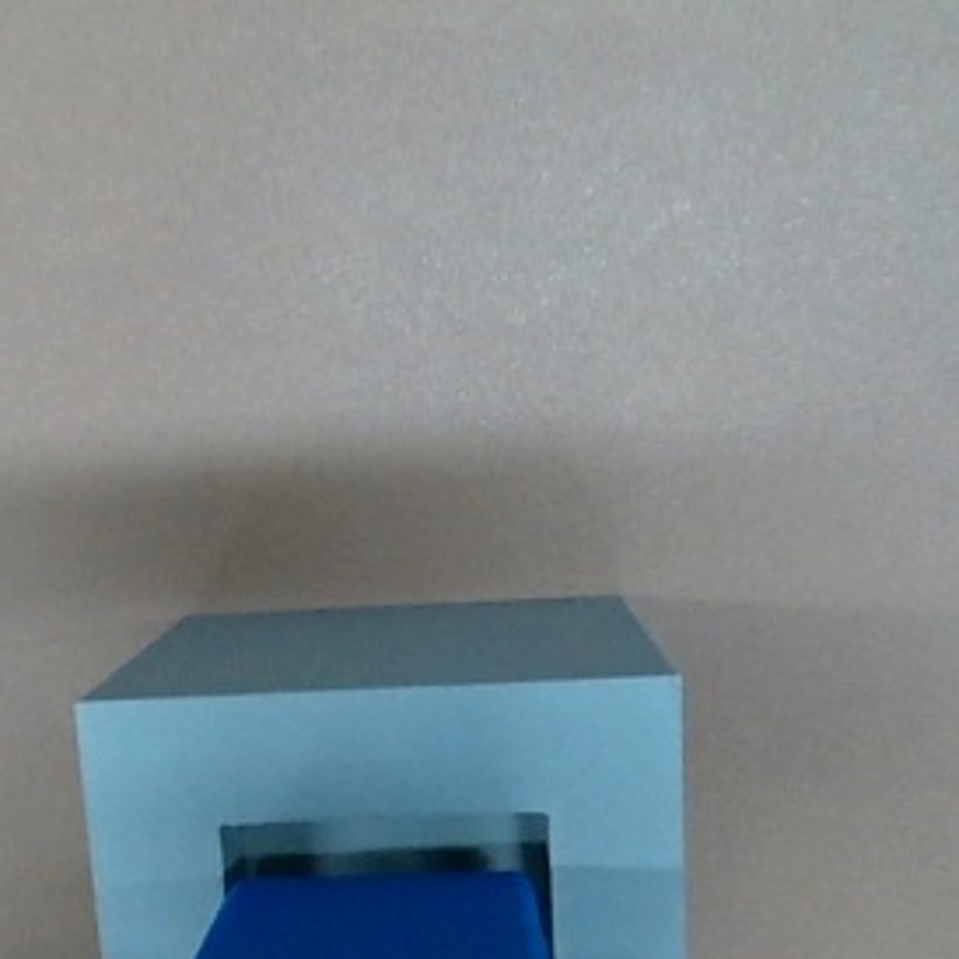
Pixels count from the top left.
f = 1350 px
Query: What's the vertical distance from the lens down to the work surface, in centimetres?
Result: 27.4 cm
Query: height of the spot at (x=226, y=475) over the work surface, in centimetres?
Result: 0.0 cm
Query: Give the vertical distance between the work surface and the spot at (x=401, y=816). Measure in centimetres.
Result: 7.6 cm
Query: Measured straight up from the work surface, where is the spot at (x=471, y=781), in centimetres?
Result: 7.7 cm
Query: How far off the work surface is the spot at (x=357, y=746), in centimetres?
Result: 7.7 cm
